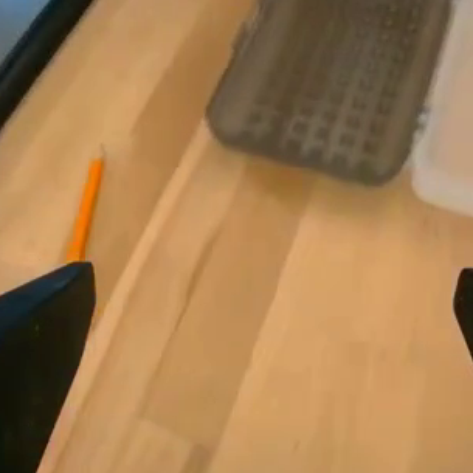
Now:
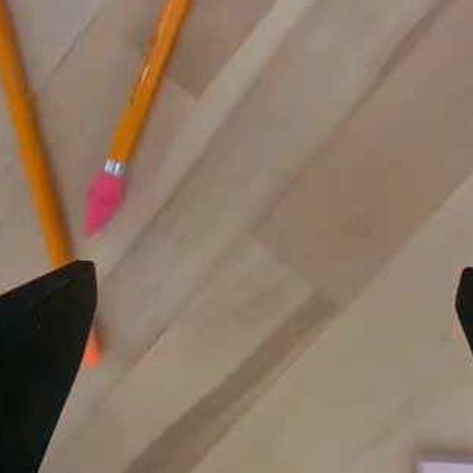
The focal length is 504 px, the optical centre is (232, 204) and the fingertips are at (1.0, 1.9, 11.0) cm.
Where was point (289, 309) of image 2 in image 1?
[179, 465]
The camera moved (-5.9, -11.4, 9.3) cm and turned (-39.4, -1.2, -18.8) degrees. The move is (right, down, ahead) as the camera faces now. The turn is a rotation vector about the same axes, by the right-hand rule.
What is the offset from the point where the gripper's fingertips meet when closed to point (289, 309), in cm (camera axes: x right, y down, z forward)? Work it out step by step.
Same point in image 1: (179, 465)
Lens distortion: small
Without the rotation = (179, 465) rotated by (39.4, 1.2, 18.8) degrees = (175, 76)
Parallax in y = 76 − 309 = -233 px
Pixels from centre = 76 − 204 = -128 px
Depth = (focal length × move down − pixels from centre × move ahead) ÷ parallax = (504 × (-11.4) − (-128) × 9.3) ÷ (-233) = (-5745.6 − (-1190.4)) ÷ (-233) = -4555.2 ÷ (-233) = 19.6 cm
Right of the camera = (x − centre x) × depth ÷ focal length = (289 − 232) × 19.6 ÷ 504 = 2.2 cm
Down from the camera = (y − centre y) × depth ÷ focal length = (309 − 204) × 19.6 ÷ 504 = 4.1 cm
Offset = (right, down, depth) − fingertips = (2.2, 4.1, 19.6) − (1.0, 1.9, 11.0) = (1.2, 2.2, 8.6) cm
Would the fingertips close on that exact spot? no
